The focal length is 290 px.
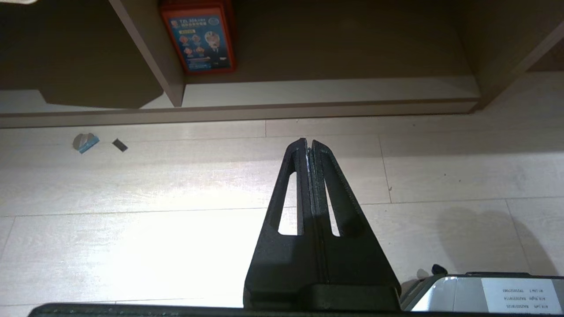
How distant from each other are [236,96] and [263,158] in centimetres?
17.5

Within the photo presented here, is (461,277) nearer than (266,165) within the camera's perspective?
Yes

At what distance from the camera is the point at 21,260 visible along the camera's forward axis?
65.6 centimetres

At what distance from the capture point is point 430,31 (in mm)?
819

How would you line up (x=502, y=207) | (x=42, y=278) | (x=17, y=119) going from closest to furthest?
(x=42, y=278) → (x=502, y=207) → (x=17, y=119)

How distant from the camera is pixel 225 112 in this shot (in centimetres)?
75.3

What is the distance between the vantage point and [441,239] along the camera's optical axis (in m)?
0.667

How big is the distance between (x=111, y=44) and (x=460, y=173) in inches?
39.89

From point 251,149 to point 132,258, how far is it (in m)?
0.381

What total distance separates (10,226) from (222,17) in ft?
2.340

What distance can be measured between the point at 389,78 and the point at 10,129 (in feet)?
3.455

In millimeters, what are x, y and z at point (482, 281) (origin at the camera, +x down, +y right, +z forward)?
(175, 284, 404)

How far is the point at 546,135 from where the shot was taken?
77.3 cm

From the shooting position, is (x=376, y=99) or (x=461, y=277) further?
(x=376, y=99)

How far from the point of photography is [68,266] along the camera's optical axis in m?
0.649

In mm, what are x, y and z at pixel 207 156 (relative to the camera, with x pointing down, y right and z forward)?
(-10, -200, 756)

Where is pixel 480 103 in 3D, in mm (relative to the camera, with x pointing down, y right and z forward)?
(-150, 525, 757)

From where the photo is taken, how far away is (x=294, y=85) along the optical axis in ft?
2.473

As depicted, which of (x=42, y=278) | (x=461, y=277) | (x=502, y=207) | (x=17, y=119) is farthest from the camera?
(x=17, y=119)

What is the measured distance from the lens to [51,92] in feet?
2.466

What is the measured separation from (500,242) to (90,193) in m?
1.004

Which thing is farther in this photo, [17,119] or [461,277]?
[17,119]

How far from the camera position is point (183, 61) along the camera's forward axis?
72.6 centimetres
